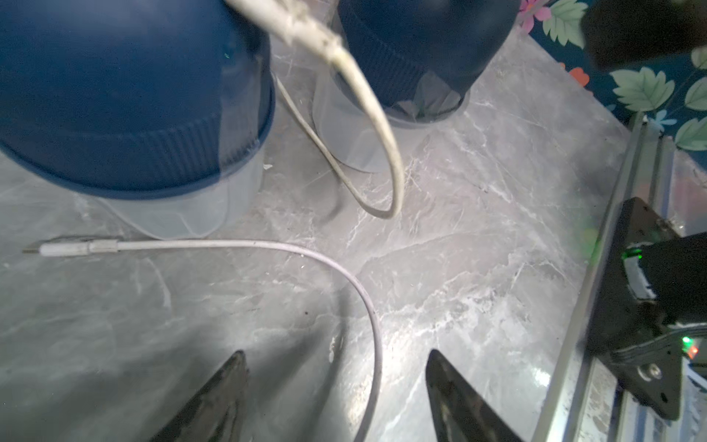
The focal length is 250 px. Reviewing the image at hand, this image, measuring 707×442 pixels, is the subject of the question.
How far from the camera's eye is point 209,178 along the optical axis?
8.9 cm

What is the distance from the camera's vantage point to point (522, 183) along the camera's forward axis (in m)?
0.24

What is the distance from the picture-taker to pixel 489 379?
0.514 ft

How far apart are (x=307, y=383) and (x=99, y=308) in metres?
0.10

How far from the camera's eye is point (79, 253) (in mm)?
119

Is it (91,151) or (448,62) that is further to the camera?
(448,62)

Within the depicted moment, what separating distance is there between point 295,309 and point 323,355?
0.03m

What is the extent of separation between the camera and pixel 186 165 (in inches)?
3.17

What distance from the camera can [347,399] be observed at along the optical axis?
5.09 inches

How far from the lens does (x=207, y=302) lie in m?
0.13

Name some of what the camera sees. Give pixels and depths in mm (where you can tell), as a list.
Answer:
- loose white charging cable (267, 244)
- grey marbled bench (479, 237): 198 mm

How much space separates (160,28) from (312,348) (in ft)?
0.43

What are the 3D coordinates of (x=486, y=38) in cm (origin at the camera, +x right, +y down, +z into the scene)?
(6.3, -7.4, 10.6)

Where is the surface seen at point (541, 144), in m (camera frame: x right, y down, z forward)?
(0.222, -0.082, 0.274)

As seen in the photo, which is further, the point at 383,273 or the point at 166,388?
the point at 383,273

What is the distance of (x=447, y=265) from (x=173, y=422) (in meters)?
0.17

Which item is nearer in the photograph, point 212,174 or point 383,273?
point 212,174

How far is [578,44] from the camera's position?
1.312 ft
